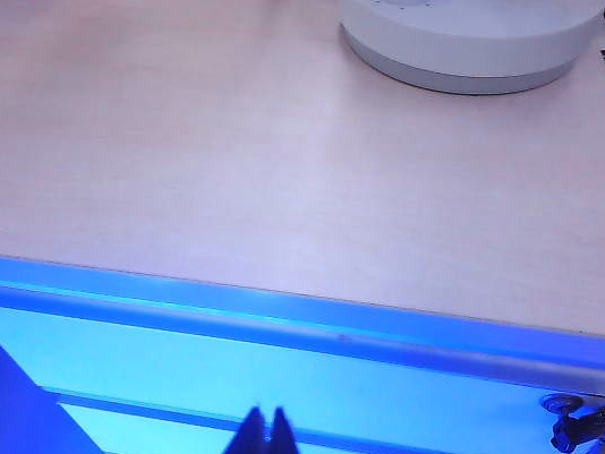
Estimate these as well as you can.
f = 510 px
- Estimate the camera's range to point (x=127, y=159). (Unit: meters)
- Approximately 0.335 meters.
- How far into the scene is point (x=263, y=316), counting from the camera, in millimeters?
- Approximately 277 millimeters.
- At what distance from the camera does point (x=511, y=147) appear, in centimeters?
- Approximately 33.4 centimeters.
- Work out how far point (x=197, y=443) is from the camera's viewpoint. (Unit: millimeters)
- Approximately 473 millimeters.
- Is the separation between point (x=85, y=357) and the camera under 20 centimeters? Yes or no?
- No.
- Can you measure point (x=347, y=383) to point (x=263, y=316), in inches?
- Approximately 3.4 inches.
